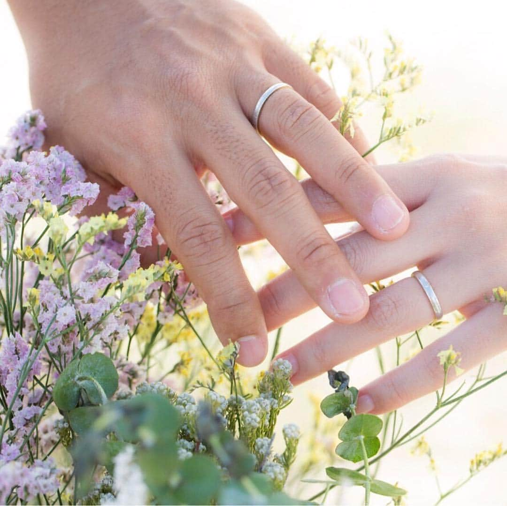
**Question:** What's the depth to the silver wedding ring at 263,101?
**Answer:** Close to 32.1 centimetres.

**Question:** Looking at this photo, what's the depth of point 66,40?
**Answer:** Around 34.8 centimetres.

**Question:** how far is point 134,125 from point 66,40 in real life
**Answer:** About 5.7 centimetres, straight-line.

**Question:** Point 47,33 closer than 50 centimetres to the lens? Answer yes or no.
**Answer:** Yes

**Question:** Find the depth of point 261,337.
**Answer:** Estimated at 30.7 centimetres.

**Question:** So how far away from us is point 134,125 in this picture?
**Answer:** Close to 31.9 centimetres.

